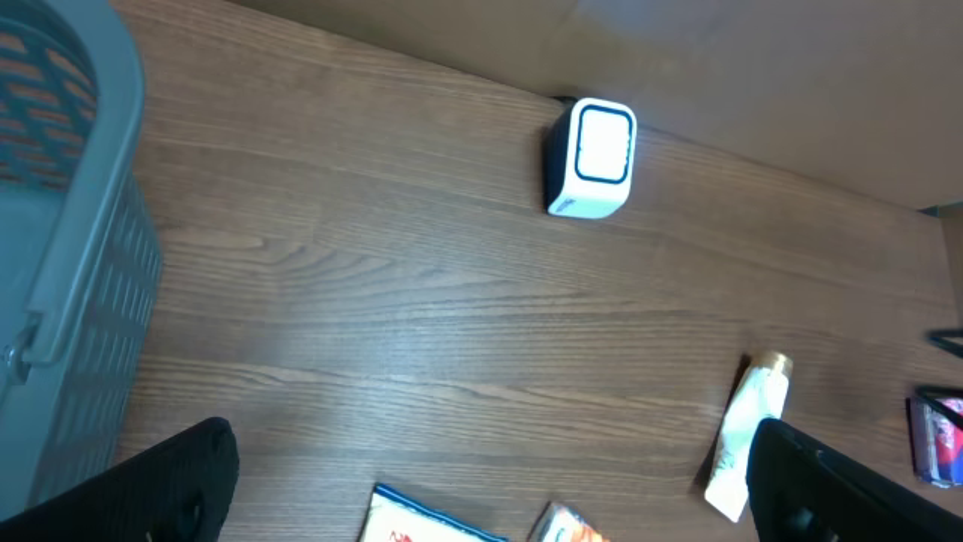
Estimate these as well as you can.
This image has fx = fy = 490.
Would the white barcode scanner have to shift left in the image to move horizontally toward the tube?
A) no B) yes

A) no

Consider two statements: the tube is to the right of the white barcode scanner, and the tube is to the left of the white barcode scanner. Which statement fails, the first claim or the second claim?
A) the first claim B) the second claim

B) the second claim

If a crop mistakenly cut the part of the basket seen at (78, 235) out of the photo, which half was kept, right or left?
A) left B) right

B) right

